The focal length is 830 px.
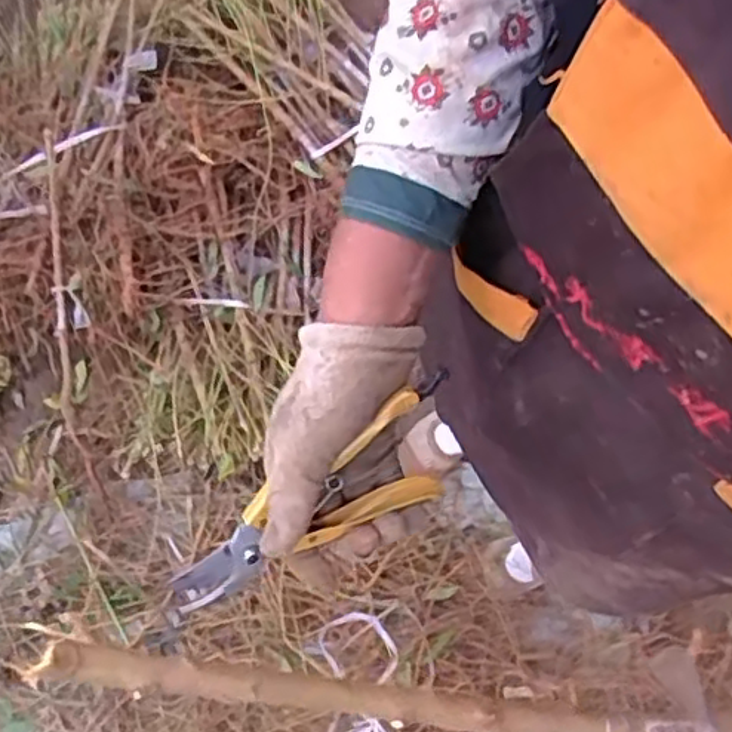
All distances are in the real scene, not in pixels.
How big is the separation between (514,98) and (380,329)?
138 millimetres

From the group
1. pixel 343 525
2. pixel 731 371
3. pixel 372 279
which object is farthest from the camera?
pixel 343 525

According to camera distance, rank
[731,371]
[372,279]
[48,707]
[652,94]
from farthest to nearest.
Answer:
[48,707], [372,279], [731,371], [652,94]

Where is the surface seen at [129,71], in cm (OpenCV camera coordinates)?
(-42.6, -52.9, 151.7)

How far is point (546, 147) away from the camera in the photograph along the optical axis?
303mm

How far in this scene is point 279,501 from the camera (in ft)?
1.390

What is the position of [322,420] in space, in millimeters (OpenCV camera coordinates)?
(-22, 27, 414)

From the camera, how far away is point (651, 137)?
0.841ft

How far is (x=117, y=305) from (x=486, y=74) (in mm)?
1057

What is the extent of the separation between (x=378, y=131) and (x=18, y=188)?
4.134ft

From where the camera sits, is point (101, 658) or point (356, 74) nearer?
point (101, 658)

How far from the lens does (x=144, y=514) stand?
1.431 meters

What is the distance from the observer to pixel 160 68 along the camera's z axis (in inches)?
61.16

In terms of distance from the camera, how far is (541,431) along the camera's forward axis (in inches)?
21.64

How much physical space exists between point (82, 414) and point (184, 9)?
78.1cm

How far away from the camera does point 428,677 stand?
1300 mm

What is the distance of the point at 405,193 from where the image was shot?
1.386ft

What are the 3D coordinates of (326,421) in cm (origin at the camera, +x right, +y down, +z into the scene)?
(-2.0, 2.8, 41.4)

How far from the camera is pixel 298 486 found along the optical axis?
1.384 ft

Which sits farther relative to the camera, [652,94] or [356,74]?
[356,74]

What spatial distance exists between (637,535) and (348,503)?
20.1 centimetres

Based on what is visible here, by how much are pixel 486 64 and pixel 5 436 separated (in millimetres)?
1327

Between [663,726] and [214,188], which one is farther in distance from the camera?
[214,188]
